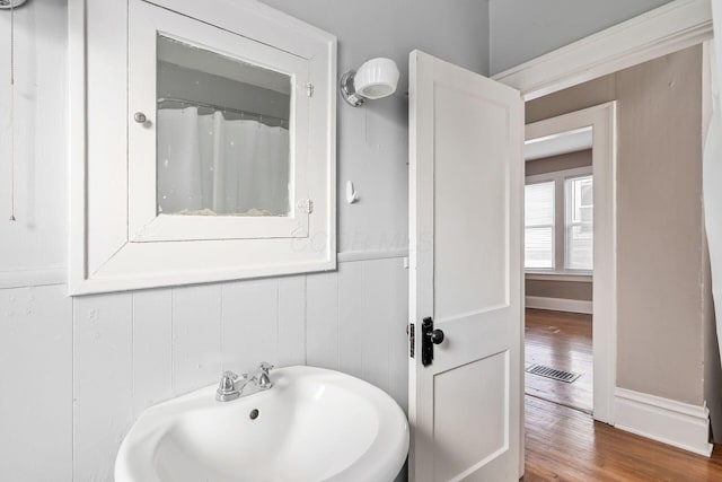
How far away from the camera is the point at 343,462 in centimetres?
80

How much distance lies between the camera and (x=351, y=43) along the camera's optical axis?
1.27 meters

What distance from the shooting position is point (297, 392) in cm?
97

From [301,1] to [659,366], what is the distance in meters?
2.75

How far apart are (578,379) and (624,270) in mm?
1192

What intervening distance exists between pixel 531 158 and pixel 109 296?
6145 millimetres

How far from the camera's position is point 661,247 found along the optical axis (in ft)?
7.08

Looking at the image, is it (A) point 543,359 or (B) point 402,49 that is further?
(A) point 543,359

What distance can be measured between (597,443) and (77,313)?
2680 mm

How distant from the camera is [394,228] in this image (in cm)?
140

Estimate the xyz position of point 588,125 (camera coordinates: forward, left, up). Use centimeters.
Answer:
(246, -160, 81)

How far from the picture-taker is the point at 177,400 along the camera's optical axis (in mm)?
880

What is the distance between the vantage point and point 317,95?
3.79 feet

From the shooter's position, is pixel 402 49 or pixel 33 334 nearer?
pixel 33 334

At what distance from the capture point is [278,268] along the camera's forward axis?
107cm

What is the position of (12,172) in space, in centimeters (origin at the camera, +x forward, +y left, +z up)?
(71, 71, 14)

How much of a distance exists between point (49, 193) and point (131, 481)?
0.60m

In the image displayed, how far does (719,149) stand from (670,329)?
5.65 ft

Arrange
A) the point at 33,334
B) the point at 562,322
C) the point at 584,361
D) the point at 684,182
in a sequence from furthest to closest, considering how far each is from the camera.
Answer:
1. the point at 562,322
2. the point at 584,361
3. the point at 684,182
4. the point at 33,334

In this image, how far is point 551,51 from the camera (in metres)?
1.57

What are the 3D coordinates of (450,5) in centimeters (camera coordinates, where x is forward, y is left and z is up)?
(163, -42, 110)

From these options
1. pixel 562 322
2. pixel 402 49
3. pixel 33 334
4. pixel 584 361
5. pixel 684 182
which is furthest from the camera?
pixel 562 322

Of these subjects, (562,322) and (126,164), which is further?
(562,322)
